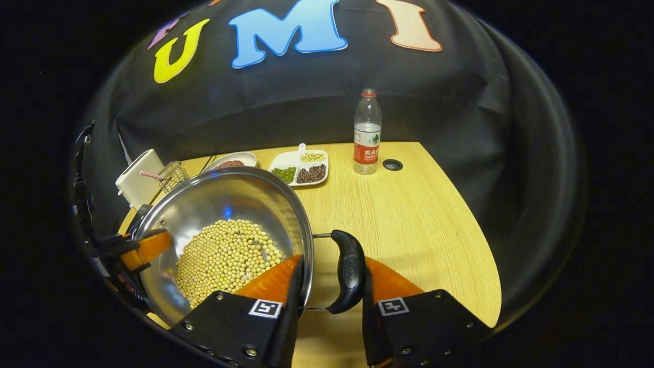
I want to know how far the pot @ (222, 203) is from the wooden table @ (411, 220).
Approx. 32.1 cm
Taking depth into account, what's the distance between point (322, 128) and point (454, 123)?
Approx. 45.7 cm
Less than 38 cm from the camera: is that where the wooden table @ (411, 220) is?
Yes
Checking: how far is point (248, 130) from my camera right now?
Approx. 53.2 cm
is the pot @ (222, 203) closer than 60 cm to the camera
Yes
